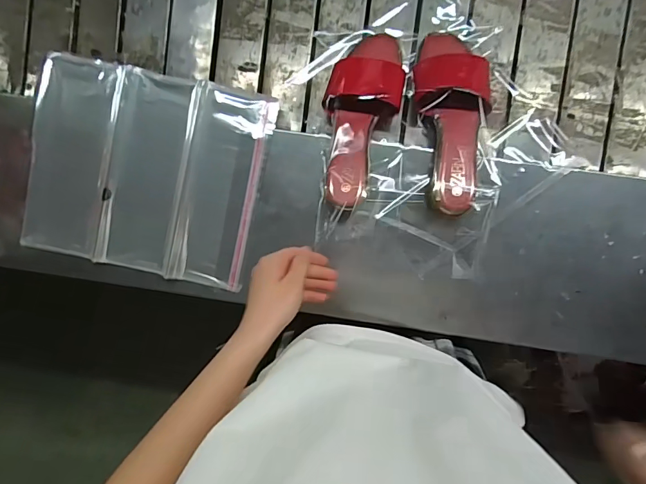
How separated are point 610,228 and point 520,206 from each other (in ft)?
0.394

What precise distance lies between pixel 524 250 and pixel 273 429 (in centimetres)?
40.3

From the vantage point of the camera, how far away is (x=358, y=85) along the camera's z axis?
531mm

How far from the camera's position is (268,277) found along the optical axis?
17.21 inches

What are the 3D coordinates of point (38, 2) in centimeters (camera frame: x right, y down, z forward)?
(-39.5, -33.3, 57.2)

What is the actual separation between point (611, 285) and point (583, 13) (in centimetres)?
35.6

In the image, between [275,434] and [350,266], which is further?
[350,266]

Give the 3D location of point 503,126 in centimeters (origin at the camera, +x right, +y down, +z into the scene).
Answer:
(23.6, -15.1, 53.8)

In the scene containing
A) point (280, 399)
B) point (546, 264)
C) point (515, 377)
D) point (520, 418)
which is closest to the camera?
point (280, 399)

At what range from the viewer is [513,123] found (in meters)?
0.536

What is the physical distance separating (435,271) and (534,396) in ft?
2.671

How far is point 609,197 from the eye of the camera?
518 mm

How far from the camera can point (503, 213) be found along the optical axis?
1.716 feet

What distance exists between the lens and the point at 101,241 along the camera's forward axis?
55.9 cm

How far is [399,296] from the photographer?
1.829ft

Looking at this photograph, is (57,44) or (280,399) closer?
(280,399)

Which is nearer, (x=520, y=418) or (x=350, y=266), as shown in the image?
(x=520, y=418)

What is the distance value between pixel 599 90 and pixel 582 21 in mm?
92

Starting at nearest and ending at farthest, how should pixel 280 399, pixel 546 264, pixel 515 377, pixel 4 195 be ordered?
pixel 280 399, pixel 546 264, pixel 4 195, pixel 515 377

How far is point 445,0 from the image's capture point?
544 millimetres

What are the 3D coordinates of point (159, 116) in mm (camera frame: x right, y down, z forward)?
(-213, -164, 539)

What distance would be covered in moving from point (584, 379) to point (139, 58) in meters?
1.213

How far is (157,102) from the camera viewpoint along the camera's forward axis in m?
0.539
